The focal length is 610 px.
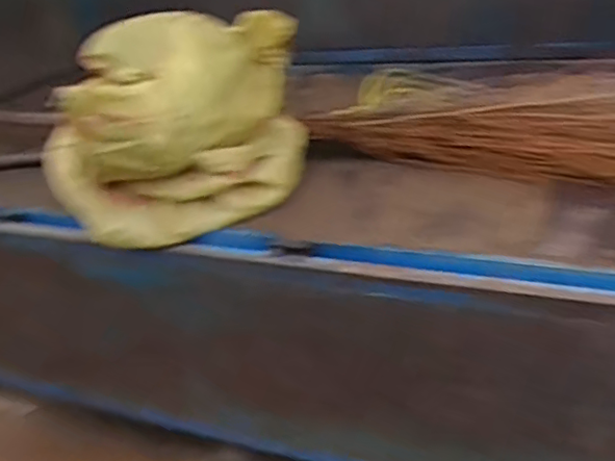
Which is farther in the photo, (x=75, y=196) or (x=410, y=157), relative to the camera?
(x=410, y=157)

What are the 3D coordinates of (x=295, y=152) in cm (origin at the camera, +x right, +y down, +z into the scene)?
(-3.0, -18.4, 146.7)

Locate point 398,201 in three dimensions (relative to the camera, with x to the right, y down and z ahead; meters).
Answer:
(0.216, -0.069, 1.477)

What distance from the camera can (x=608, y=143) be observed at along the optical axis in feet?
4.65

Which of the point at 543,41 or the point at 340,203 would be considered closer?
the point at 340,203

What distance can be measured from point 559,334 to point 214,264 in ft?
2.40

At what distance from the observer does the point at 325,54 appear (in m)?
2.27

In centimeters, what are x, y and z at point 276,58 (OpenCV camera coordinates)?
(-7.8, -42.4, 153.9)

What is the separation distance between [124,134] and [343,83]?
3.891 feet

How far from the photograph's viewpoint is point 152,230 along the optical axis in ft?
4.36

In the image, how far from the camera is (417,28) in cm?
233.9

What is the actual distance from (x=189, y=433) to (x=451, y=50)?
166.2 centimetres

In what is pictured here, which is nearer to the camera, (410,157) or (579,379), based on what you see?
(579,379)

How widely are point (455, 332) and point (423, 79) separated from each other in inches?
36.92

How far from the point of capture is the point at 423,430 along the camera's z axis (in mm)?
1423

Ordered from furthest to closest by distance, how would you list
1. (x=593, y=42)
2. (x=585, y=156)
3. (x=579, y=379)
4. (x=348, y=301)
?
1. (x=593, y=42)
2. (x=585, y=156)
3. (x=348, y=301)
4. (x=579, y=379)

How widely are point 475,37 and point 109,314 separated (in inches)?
66.15

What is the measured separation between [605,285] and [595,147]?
0.52 metres

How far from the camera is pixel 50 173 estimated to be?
53.85 inches

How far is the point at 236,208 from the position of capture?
4.527ft

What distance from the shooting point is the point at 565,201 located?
138.6 cm

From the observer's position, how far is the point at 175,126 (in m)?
1.26

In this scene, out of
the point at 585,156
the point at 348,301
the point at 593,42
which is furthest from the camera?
the point at 593,42
